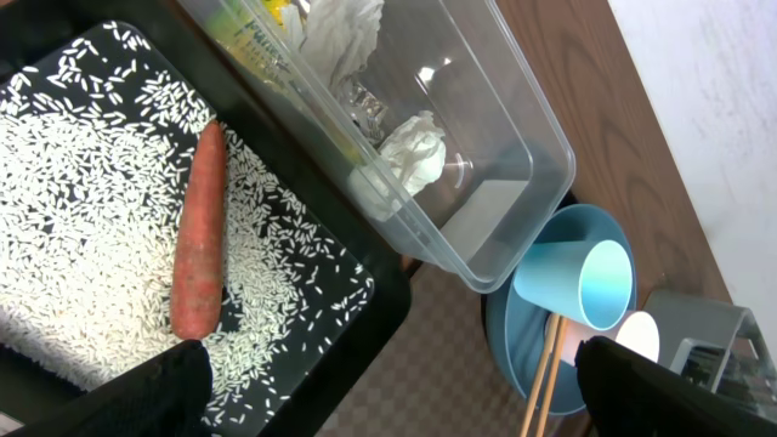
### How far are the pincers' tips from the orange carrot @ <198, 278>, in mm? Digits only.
171

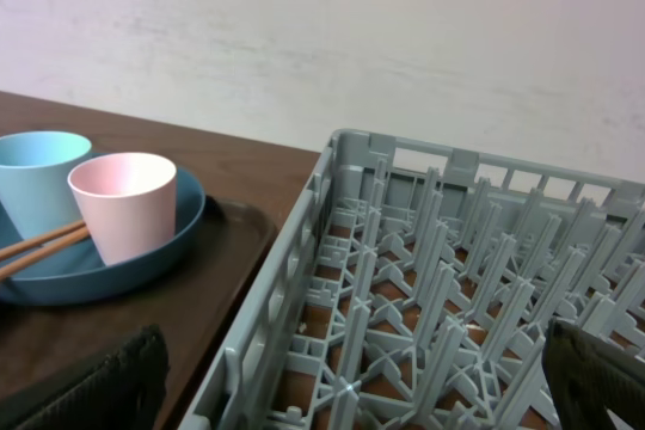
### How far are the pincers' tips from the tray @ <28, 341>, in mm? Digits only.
281

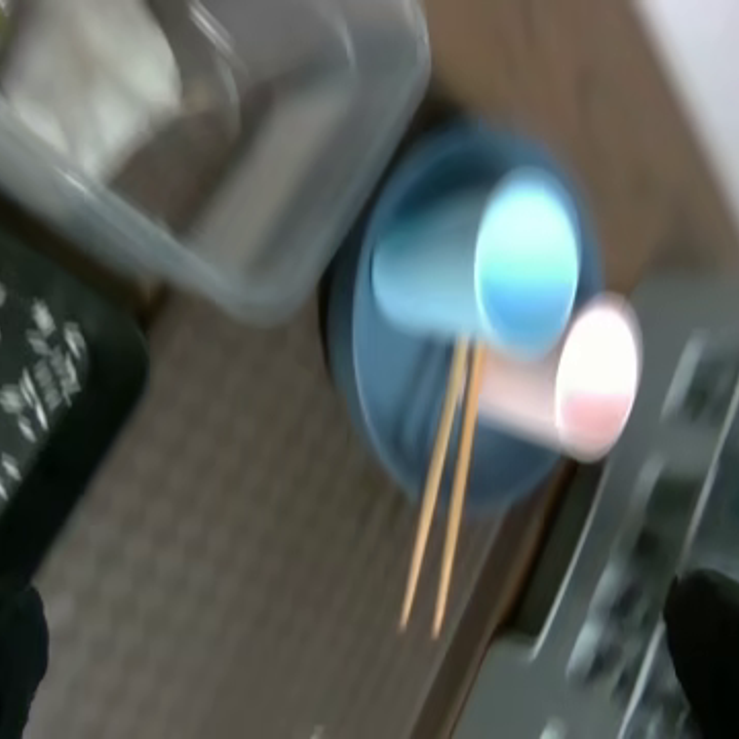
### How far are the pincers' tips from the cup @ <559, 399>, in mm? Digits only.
290

